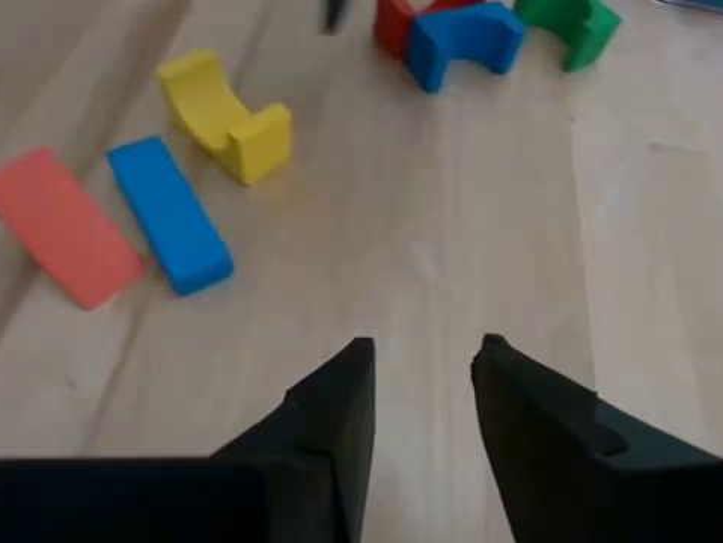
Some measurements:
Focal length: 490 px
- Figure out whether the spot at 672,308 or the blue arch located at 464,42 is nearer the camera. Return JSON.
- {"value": "spot at 672,308"}
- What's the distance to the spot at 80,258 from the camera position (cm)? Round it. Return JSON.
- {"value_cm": 19}
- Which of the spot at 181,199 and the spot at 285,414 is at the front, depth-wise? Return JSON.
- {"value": "spot at 285,414"}
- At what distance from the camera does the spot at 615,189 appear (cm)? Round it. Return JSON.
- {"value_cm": 26}
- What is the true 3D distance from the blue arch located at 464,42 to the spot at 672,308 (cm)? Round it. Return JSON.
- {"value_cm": 18}
